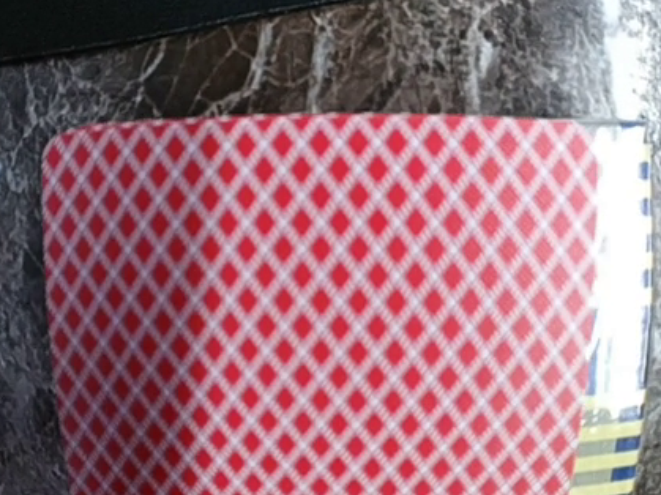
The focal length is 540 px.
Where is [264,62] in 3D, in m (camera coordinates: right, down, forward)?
(-0.011, -0.032, 0.090)

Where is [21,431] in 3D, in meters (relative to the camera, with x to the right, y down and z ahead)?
(-0.067, 0.040, 0.099)

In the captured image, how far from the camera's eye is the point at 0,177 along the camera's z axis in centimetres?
9.5

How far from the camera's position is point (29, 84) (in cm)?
9.3

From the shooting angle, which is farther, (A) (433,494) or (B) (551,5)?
(B) (551,5)

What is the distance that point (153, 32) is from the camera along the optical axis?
0.089 meters

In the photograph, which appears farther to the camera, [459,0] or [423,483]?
[459,0]

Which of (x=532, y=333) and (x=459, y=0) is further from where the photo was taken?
(x=459, y=0)

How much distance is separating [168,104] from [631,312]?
0.083 metres

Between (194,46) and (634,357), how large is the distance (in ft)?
0.290

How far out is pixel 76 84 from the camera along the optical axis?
9.2cm

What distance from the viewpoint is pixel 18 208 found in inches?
3.75

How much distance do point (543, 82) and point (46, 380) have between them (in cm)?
11.1

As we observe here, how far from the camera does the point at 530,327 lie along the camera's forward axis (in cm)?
5.6

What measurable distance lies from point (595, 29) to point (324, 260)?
0.070m

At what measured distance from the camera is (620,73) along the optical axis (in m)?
0.085

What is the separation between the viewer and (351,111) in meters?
0.089

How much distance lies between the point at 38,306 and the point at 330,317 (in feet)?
0.231

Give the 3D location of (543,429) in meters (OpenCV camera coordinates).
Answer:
(0.025, 0.021, 0.057)

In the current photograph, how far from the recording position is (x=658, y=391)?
0.089 m
